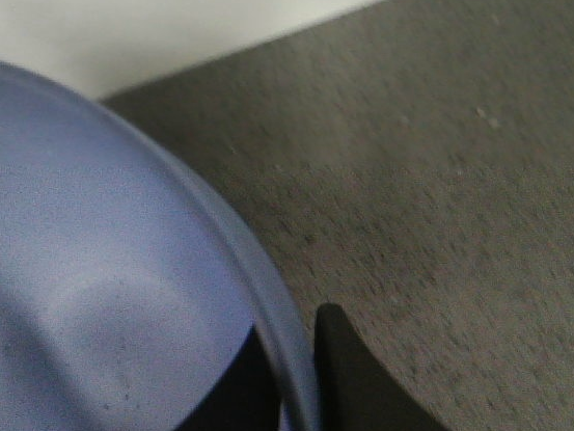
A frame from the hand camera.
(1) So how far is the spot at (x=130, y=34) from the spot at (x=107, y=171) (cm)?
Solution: 25 centimeters
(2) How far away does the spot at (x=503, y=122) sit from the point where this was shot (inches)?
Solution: 12 inches
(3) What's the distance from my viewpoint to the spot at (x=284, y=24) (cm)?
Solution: 39 centimeters
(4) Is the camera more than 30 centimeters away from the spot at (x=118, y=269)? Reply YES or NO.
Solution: NO
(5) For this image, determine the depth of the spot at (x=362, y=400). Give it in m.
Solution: 0.08 meters
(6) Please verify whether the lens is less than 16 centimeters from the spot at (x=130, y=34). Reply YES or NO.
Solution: NO
